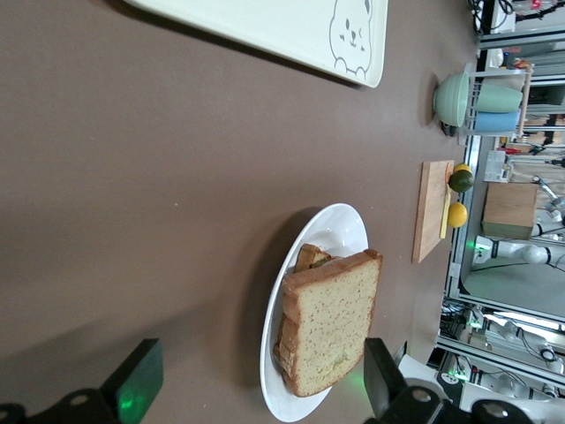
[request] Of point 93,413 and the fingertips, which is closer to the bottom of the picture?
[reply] point 93,413
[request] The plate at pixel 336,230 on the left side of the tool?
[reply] nope
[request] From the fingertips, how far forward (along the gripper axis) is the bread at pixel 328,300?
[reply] 0.145 meters
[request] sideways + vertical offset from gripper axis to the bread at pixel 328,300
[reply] right 0.049 meters, down 0.028 meters
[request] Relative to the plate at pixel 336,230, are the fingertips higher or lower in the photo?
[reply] lower
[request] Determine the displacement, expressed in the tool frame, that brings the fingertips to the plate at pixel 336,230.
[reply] right 0.067 meters, up 0.028 meters, forward 0.219 meters
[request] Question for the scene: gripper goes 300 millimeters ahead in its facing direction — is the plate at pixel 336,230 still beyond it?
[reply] nope
